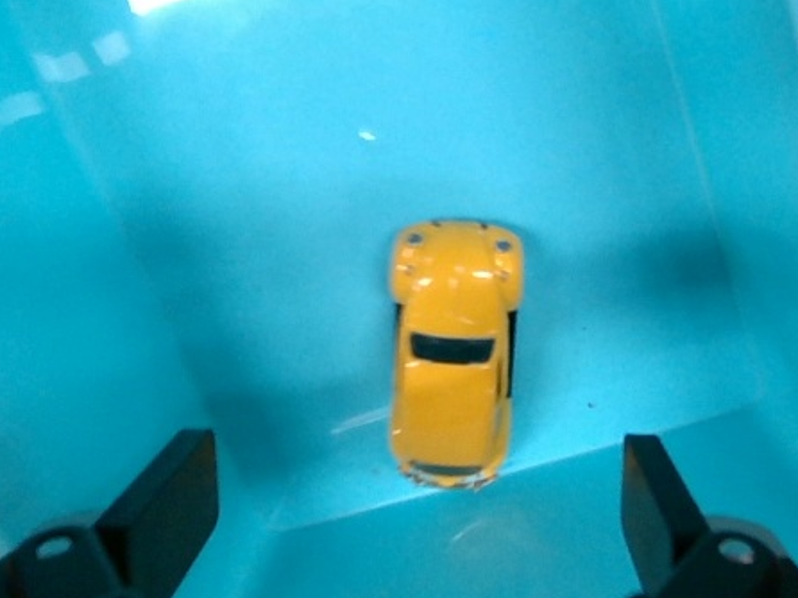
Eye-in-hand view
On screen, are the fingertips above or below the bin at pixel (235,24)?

In the picture, the fingertips are below the bin at pixel (235,24).

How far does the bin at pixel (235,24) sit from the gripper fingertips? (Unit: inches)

Estimated at 6.4 in.

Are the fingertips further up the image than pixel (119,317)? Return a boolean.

False.

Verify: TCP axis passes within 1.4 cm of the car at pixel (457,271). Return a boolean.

False

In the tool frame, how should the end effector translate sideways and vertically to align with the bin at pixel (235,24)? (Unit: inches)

In the gripper's own frame, pointing the fingers straight at the bin at pixel (235,24) calls for a shift of 2.8 in left and 4.4 in up.

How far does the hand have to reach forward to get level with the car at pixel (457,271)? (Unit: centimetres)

8.2 cm or so.

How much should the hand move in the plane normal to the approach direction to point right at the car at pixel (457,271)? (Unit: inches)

The gripper should go 0.3 in right and 1.0 in up.

